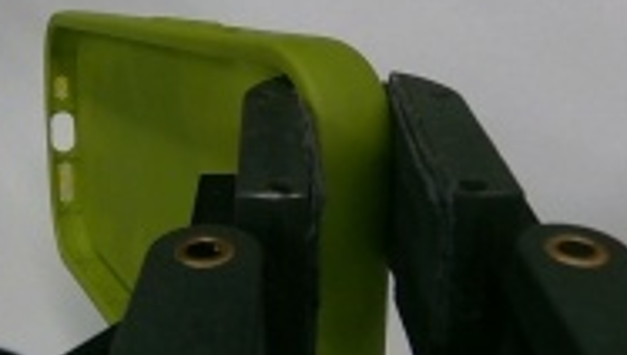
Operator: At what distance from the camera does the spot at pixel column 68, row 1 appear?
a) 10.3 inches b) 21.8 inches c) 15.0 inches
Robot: c
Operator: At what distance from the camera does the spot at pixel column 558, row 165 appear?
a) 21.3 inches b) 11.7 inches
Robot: b
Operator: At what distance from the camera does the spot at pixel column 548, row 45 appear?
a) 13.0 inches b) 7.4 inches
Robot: a
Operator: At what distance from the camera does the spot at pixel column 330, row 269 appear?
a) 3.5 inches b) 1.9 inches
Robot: a
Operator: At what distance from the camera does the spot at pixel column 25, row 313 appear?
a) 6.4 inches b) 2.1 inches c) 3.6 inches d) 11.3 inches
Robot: d
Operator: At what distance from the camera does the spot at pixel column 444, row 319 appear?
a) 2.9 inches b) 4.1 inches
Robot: a
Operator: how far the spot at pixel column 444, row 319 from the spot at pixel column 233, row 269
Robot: 0.9 inches
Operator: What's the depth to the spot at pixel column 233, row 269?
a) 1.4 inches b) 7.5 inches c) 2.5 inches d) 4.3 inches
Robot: c
